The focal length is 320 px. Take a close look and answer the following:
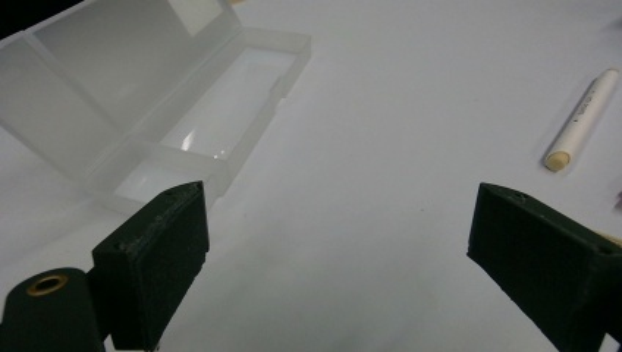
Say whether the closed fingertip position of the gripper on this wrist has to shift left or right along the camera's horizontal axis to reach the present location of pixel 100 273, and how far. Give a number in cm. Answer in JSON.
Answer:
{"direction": "left", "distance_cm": 5.1}

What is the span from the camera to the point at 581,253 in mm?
64

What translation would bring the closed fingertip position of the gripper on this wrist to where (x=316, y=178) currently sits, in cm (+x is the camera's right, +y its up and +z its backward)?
(-0.6, 0.6, -9.8)

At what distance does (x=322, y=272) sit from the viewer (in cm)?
16.9

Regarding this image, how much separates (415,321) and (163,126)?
0.214 meters

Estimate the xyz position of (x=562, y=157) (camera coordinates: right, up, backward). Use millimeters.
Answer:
(163, 12, -205)

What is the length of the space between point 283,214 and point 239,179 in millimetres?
42

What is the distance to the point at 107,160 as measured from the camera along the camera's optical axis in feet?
0.663

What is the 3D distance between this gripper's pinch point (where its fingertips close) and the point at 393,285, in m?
0.077

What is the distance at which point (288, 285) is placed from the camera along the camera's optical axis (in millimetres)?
165

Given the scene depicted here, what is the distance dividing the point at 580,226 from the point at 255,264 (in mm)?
141

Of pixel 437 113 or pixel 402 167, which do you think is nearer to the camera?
pixel 402 167

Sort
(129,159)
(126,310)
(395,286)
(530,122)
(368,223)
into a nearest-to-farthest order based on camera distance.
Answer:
(126,310) < (395,286) < (368,223) < (129,159) < (530,122)

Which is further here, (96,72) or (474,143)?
(474,143)

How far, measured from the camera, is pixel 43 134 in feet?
0.561

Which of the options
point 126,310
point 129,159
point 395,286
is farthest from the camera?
point 129,159

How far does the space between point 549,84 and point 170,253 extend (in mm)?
328

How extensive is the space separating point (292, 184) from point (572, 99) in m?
0.243

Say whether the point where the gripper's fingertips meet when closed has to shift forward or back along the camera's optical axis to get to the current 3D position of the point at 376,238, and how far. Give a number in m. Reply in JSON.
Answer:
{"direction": "forward", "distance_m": 0.067}

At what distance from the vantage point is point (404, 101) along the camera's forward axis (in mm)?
262

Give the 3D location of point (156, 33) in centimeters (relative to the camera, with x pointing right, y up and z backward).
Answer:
(-11.5, 10.6, -23.4)

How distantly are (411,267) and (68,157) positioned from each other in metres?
0.202

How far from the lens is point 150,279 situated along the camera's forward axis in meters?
0.066

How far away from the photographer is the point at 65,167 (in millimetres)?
180

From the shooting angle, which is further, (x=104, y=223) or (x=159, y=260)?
(x=104, y=223)

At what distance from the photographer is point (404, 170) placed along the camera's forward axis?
0.213 meters

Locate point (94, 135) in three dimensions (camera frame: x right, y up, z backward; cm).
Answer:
(-13.4, 2.5, -19.5)
